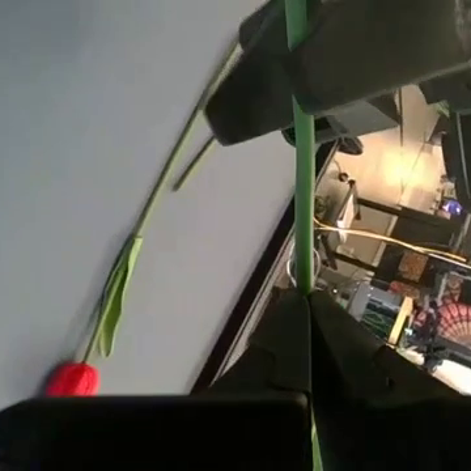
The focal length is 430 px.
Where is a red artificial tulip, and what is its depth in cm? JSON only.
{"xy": [75, 380], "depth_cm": 29.8}
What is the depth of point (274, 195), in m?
0.521
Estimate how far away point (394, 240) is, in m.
3.405
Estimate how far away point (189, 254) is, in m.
0.404
